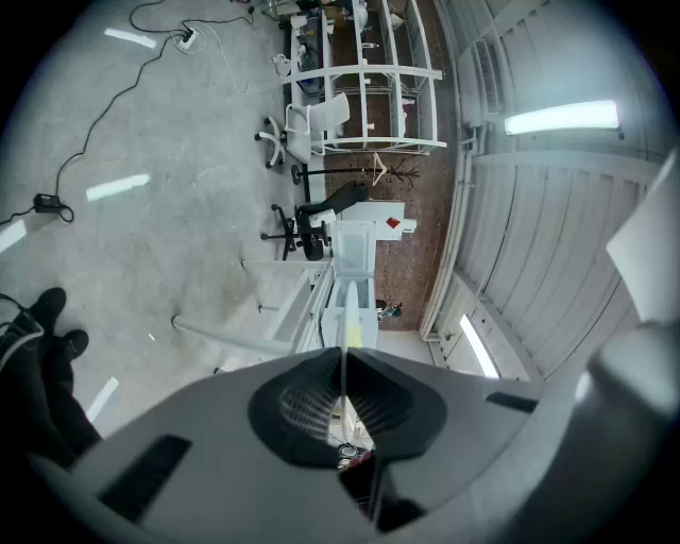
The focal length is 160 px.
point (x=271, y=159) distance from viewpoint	123.9 cm.
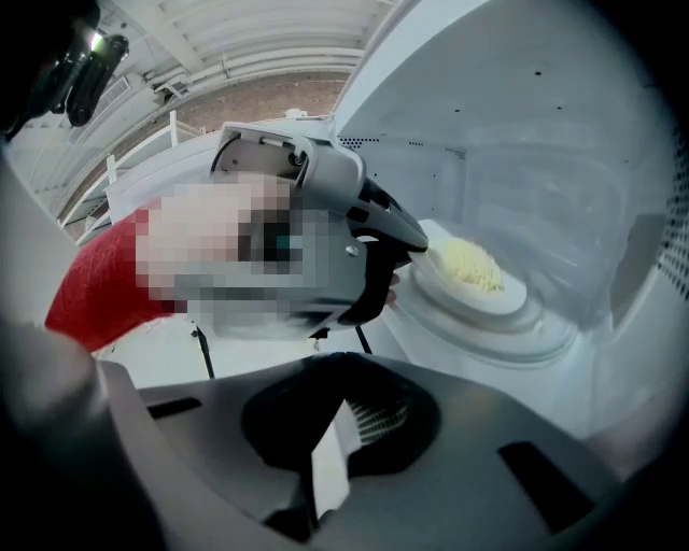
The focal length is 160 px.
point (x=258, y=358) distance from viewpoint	89.6 cm.
